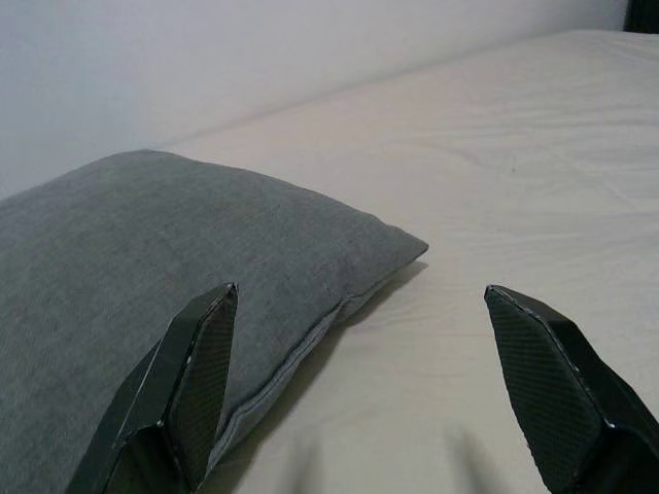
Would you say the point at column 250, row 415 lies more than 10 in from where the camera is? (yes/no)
No
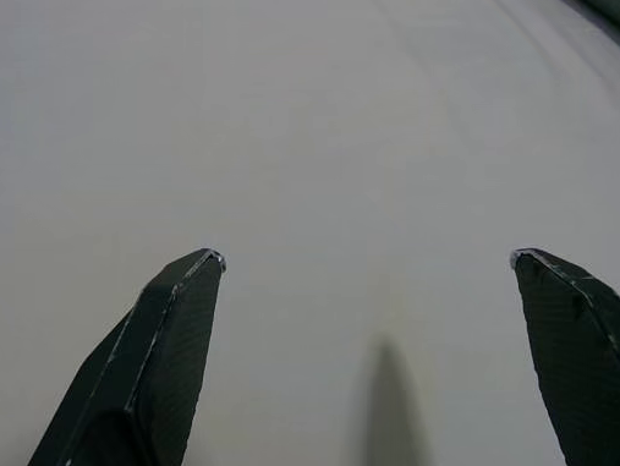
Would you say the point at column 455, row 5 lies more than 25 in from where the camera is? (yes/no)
No
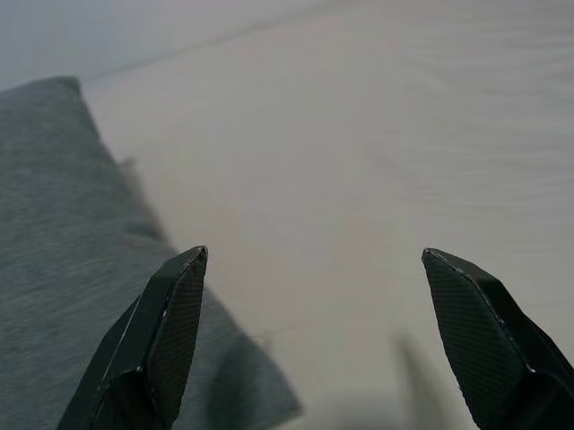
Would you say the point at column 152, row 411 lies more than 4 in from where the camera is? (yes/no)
No
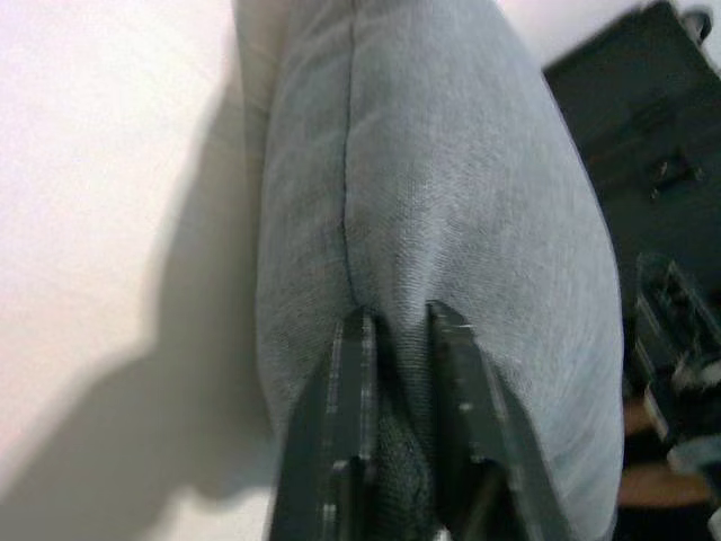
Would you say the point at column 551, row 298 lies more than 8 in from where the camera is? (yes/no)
No
